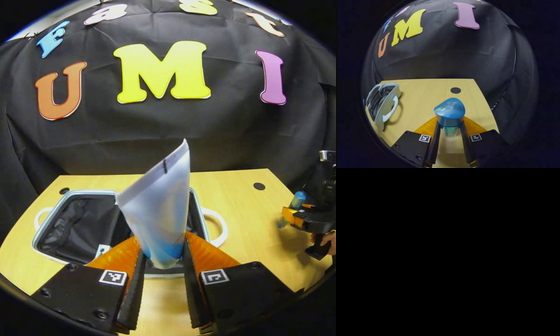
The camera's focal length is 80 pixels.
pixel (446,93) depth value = 334 millimeters
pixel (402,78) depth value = 497 millimeters
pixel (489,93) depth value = 508 millimeters
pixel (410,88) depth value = 380 millimeters
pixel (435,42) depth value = 317 millimeters
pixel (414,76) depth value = 470 millimeters
